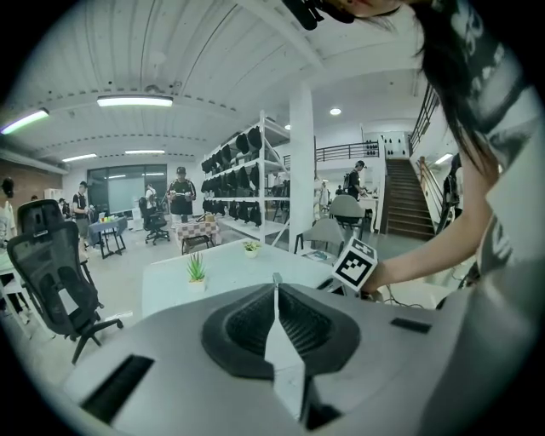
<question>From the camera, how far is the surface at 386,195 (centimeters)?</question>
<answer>231</answer>
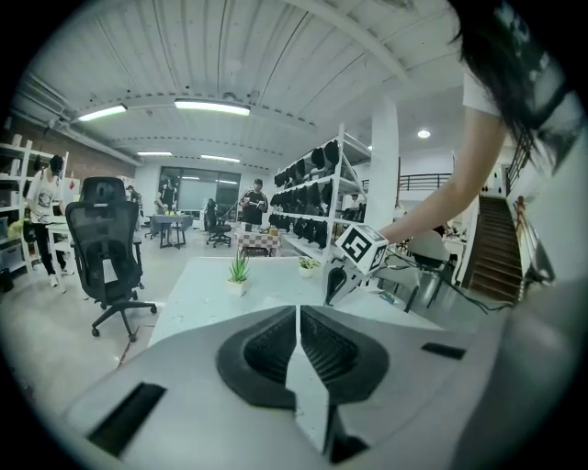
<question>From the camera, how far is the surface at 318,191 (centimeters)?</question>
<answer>153</answer>
